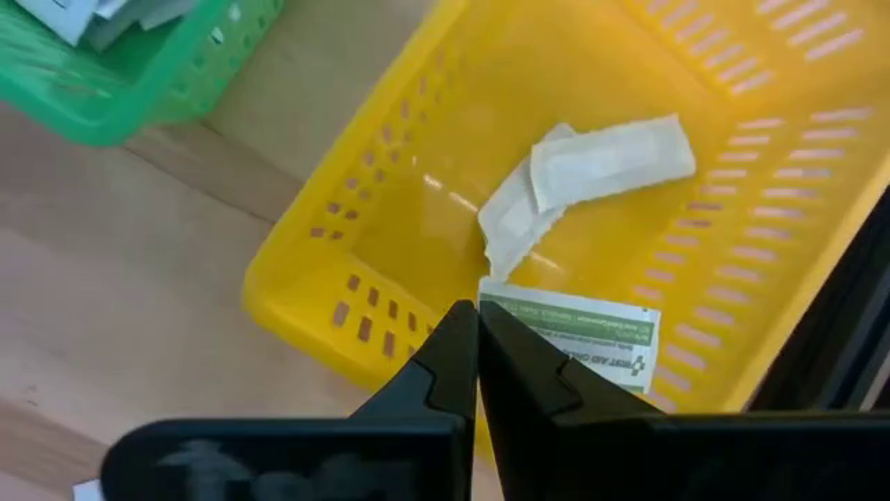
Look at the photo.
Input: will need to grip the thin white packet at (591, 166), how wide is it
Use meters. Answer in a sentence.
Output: In reality, the thin white packet at (591, 166) is 0.022 meters wide.
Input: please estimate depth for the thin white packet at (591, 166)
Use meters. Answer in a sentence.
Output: The camera sees the thin white packet at (591, 166) at a depth of 0.153 meters.
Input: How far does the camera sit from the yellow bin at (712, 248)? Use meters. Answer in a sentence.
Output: From where the picture was taken, the yellow bin at (712, 248) is about 0.142 meters away.
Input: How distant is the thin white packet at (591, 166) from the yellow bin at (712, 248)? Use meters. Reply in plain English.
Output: Straight-line distance, the yellow bin at (712, 248) to the thin white packet at (591, 166): 0.046 meters.
